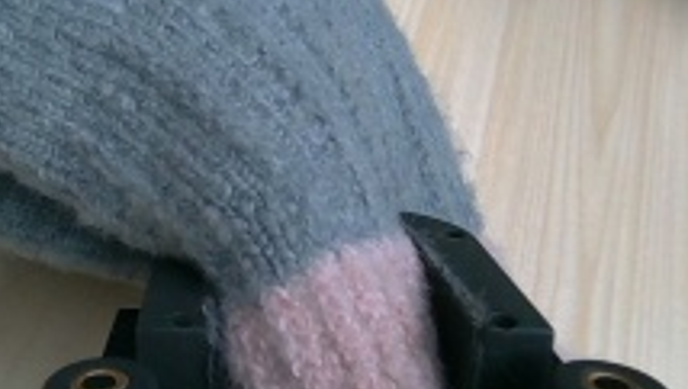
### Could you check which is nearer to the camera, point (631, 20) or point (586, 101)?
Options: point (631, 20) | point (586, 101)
point (586, 101)

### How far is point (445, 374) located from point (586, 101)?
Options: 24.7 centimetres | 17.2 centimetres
17.2 centimetres

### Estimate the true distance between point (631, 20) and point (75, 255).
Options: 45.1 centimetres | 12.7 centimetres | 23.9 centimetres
23.9 centimetres

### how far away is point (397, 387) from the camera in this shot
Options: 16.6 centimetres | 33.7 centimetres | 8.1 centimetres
8.1 centimetres

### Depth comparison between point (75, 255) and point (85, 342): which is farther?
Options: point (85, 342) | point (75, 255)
point (85, 342)

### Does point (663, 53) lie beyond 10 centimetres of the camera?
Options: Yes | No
Yes

